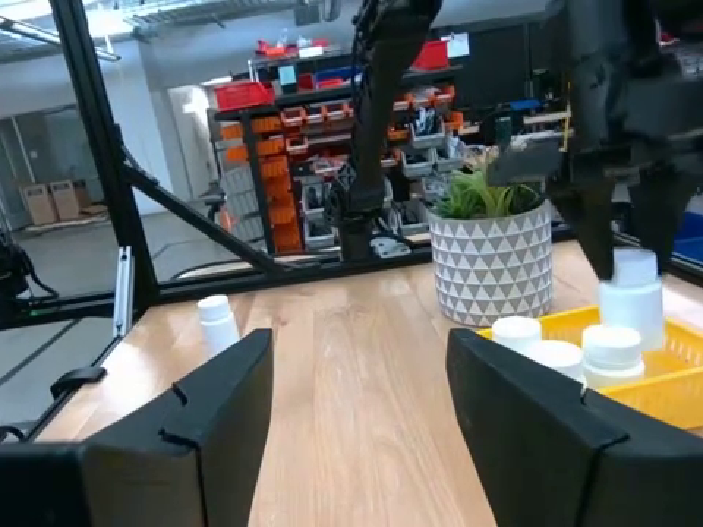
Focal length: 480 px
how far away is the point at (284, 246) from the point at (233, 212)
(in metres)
0.375 metres.
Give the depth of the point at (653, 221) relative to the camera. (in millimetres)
366 millimetres.
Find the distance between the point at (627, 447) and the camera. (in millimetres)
59 millimetres.
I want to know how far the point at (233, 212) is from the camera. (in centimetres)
273.4 centimetres.
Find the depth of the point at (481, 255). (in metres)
0.515 metres.
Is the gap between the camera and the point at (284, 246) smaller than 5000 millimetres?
Yes.
